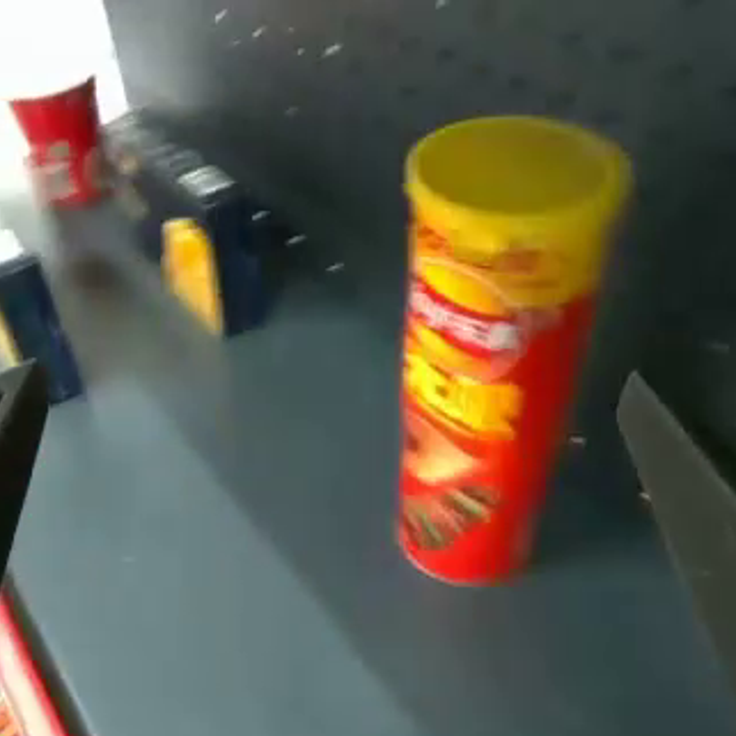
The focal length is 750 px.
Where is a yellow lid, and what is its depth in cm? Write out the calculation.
Location: (514, 175)
Edge pixels: (409, 191), (627, 162)
Span in the image = √((627 - 409)² + (191 - 162)²) = 220 px
Real span ≈ 7.0 cm
Distance from the camera = focal length × real span / span in the image = 750 × 7.0 / 220 = 23.9 cm
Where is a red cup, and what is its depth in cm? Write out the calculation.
Location: (56, 118)
Edge pixels: (53, 96), (82, 202)
Span in the image = √((82 - 53)² + (202 - 96)²) = 110 px
Real span ≈ 9.2 cm
Distance from the camera = focal length × real span / span in the image = 750 × 9.2 / 110 = 62.7 cm
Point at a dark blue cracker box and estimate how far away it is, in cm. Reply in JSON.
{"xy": [10, 296], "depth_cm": 42.4}
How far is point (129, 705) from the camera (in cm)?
34.5
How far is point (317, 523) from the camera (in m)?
0.41
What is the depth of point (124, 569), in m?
0.40
